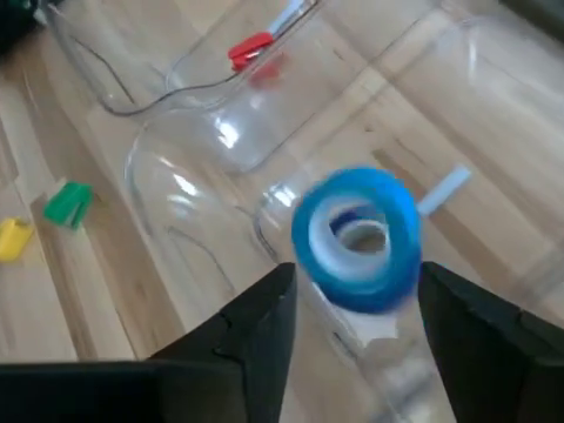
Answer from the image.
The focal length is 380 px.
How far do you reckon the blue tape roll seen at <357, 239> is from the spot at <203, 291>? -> ~5 in.
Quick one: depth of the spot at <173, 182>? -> ~13 in.
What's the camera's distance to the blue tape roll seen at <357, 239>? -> ~9 in.
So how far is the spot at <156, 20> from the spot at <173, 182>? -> ~7 in.
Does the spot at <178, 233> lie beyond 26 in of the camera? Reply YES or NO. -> NO.
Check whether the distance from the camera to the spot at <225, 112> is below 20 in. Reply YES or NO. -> YES.
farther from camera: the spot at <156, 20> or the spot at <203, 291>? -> The spot at <156, 20>.
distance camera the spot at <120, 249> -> ~13 in.
